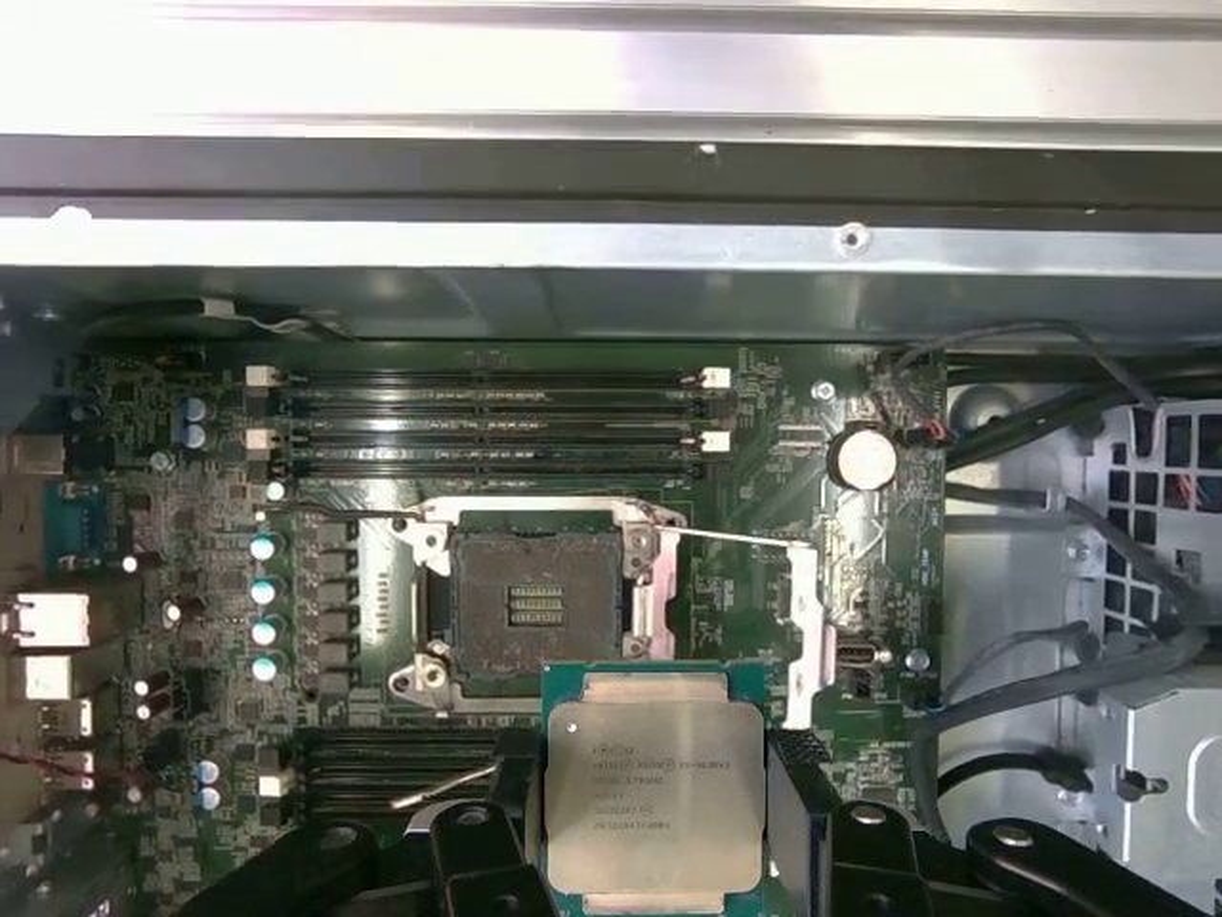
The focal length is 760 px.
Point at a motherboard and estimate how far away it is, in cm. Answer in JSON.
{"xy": [212, 575], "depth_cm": 26.3}
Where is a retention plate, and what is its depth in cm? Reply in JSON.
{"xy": [806, 633], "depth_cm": 21.8}
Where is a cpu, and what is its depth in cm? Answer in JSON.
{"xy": [653, 805], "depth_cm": 14.4}
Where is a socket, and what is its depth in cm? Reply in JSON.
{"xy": [537, 608], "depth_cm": 26.2}
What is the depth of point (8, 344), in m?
0.20
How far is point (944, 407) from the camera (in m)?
0.27
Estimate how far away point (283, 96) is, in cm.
27.2
